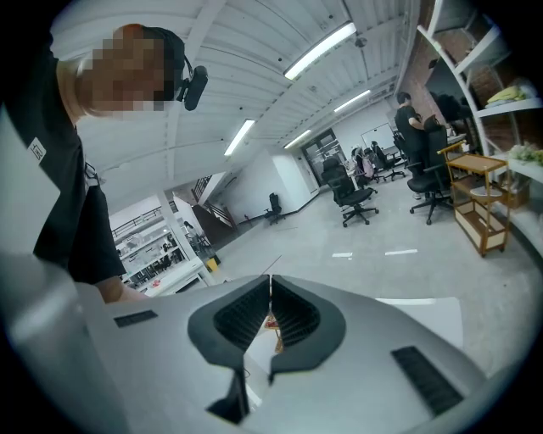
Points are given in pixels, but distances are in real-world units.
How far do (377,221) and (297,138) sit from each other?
3.709m

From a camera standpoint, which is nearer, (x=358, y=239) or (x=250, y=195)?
(x=358, y=239)

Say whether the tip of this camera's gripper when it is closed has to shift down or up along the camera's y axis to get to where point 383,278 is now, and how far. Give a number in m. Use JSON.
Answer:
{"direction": "down", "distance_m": 0.509}

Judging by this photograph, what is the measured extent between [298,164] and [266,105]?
300.0 cm

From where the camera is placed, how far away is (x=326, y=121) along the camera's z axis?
3.722 metres

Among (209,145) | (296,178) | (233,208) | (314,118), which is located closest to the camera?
(209,145)

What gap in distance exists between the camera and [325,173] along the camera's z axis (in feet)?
7.240

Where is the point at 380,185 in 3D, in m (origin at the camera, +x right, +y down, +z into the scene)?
(3.042, -0.830, 2.949)

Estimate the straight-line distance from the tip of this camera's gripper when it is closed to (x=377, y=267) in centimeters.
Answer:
142.6

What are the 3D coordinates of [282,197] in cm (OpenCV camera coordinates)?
(38.3, -61.5, 468.5)

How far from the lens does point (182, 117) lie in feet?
5.109

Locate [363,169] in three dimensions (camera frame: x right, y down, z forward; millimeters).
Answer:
(2022, -1013, 2421)

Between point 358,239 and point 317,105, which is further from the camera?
point 317,105

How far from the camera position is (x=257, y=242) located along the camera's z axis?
3645mm

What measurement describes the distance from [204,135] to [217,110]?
0.676 meters

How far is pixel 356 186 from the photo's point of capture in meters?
2.310

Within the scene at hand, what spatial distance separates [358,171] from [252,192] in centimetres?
381.6

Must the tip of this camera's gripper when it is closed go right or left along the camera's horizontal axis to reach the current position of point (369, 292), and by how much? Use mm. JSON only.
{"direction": "right", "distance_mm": 813}

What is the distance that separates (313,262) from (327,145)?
14.794ft

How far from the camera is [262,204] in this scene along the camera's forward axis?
5.142 meters

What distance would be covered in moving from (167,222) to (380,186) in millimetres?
5689

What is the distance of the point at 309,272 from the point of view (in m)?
1.486

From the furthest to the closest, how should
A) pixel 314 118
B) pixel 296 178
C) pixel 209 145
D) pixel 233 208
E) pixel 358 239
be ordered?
pixel 233 208 > pixel 296 178 > pixel 314 118 > pixel 209 145 > pixel 358 239

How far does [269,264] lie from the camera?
85.56 inches

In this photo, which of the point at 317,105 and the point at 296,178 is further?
the point at 296,178

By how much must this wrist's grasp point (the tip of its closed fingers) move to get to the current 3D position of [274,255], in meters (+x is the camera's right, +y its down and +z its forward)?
(0.043, 0.733, 2.281)

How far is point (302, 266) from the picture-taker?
1.677 meters
